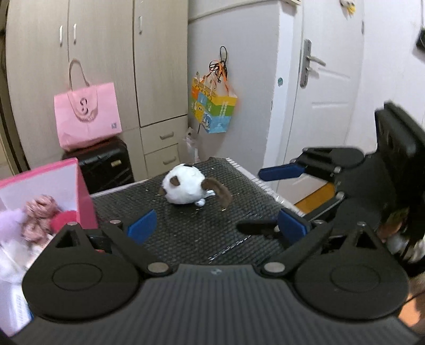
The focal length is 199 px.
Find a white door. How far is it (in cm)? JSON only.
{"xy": [324, 79], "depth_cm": 85.2}
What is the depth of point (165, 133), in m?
1.23
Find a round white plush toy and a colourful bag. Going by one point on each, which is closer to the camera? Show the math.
Round white plush toy: at (184, 187), depth ≈ 32.3 cm
Colourful bag: at (215, 106), depth ≈ 85.7 cm
Comparison: 32.3 < 85.7
Closer to the camera: round white plush toy
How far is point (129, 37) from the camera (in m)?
0.80
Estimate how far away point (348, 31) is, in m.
0.79
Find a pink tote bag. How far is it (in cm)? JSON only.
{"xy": [88, 114], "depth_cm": 74.6}
